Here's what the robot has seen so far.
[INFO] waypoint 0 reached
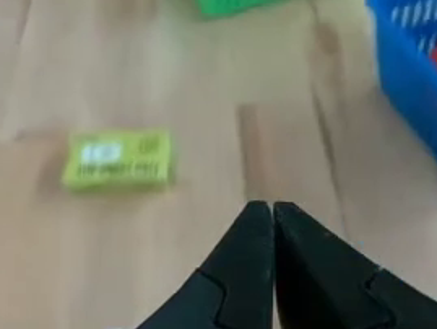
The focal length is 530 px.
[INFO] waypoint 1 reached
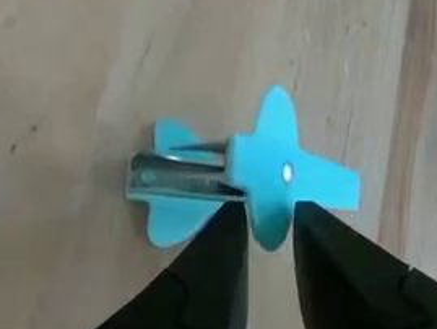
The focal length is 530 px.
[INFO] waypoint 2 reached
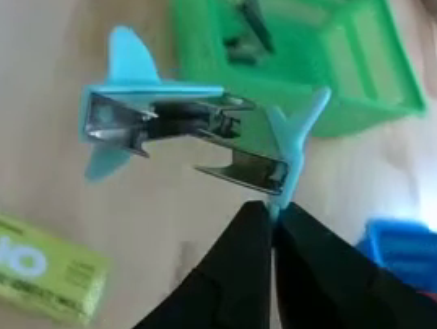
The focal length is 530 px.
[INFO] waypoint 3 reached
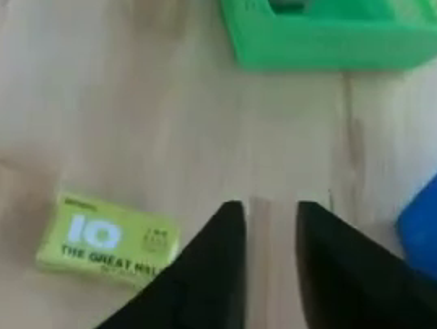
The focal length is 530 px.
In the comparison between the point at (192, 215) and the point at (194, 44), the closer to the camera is the point at (192, 215).
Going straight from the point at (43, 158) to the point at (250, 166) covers 3.8 inches.
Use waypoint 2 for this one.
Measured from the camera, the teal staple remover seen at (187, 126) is 4.6 inches away.
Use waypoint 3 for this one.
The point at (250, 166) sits 10.4 inches from the camera.
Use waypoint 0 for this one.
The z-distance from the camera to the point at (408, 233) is 9.7 inches.
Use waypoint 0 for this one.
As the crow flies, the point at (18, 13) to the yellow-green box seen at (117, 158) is 6.2 inches.
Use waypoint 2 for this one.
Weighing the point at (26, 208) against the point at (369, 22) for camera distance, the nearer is the point at (26, 208).
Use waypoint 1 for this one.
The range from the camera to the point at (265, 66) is 6.1 inches.
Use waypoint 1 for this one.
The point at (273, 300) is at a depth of 5.7 inches.
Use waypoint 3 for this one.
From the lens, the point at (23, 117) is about 9.1 inches away.
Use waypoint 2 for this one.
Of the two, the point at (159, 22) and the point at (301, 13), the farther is the point at (301, 13).
